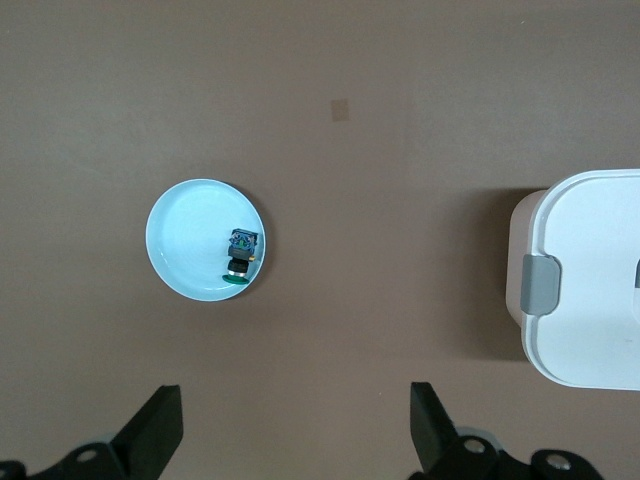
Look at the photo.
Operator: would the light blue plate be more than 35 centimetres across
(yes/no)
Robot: No
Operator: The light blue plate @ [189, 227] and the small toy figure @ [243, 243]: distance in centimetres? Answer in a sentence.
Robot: In the real scene, the light blue plate @ [189, 227] and the small toy figure @ [243, 243] are separated by 9.8 centimetres, point to point.
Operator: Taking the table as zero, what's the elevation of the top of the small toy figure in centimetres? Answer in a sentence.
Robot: Measured up from the table, the highest point of the small toy figure is at 3.3 centimetres.
